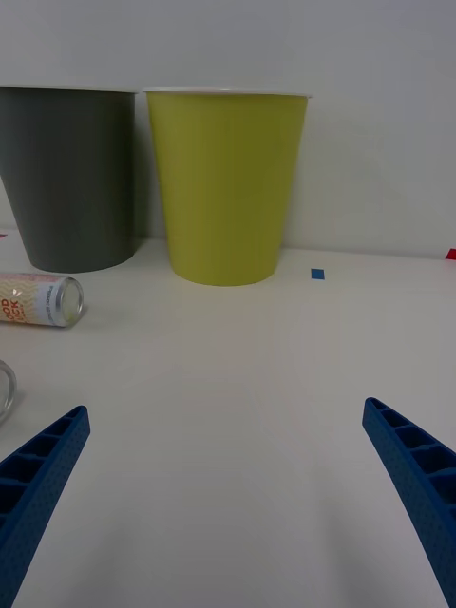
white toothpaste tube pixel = Not in view
gray bin (x, y) = 71,180
depth of the light green bin located at 225,190 = 432 millimeters
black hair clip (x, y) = No black hair clip in view
